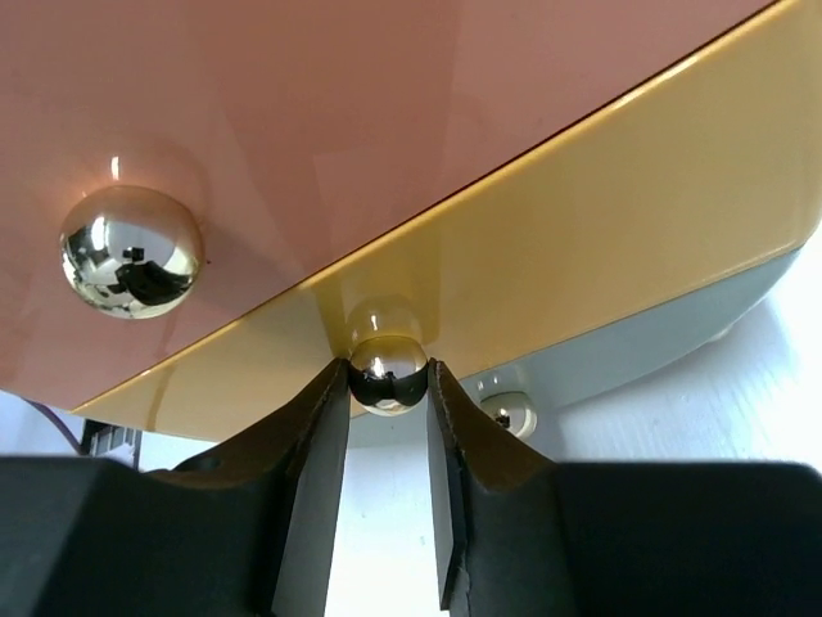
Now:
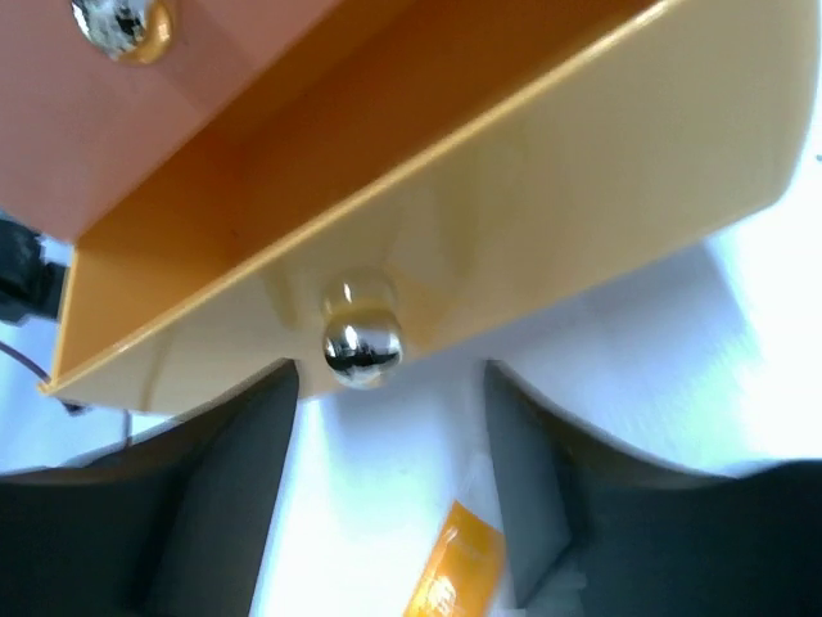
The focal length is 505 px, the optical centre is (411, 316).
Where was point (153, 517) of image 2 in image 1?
on the gripper
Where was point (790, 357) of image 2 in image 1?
out of view
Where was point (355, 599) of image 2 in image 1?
out of view
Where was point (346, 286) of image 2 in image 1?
moved
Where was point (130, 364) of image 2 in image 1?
moved
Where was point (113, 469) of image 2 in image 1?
on the gripper
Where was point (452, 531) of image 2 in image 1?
out of view
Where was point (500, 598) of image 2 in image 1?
out of view
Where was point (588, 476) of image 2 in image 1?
on the gripper
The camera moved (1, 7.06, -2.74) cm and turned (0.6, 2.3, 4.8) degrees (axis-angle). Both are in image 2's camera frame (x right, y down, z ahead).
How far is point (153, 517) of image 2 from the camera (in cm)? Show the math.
In image 1: it moves with the camera, so can't triangulate
Estimated depth ≈ 7.0 cm
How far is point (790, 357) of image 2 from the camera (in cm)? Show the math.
In image 1: out of view, so can't triangulate
Estimated depth ≈ 19.2 cm
